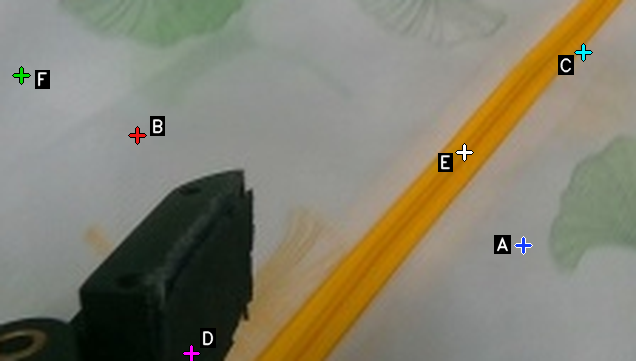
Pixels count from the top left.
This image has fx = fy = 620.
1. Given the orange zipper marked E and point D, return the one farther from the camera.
The orange zipper marked E
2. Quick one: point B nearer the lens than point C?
Yep
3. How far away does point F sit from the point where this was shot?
17.3 cm
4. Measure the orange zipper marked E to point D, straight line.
11.6 cm
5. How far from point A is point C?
8.0 cm
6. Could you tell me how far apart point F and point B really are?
3.5 cm
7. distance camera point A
16.1 cm
